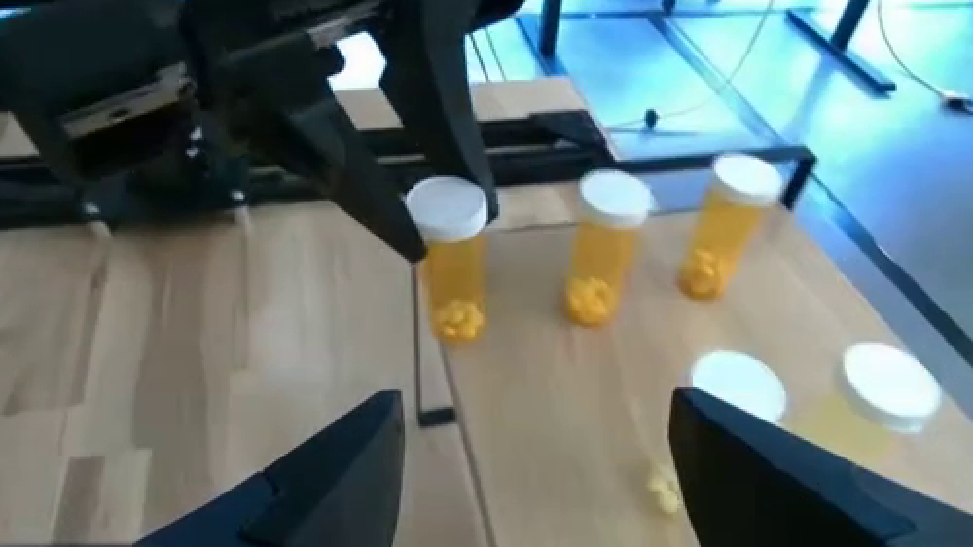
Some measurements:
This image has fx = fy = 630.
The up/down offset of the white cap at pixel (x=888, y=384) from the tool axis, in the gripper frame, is 28 mm down.
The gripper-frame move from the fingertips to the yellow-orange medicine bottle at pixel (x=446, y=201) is 25 mm to the left, 12 mm up and 126 mm forward.
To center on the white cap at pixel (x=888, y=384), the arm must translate right.
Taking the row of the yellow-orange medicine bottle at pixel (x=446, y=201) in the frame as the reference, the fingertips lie below it.
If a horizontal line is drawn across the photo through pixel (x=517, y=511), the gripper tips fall above it.
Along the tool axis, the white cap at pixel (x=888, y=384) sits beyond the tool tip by 64 mm.
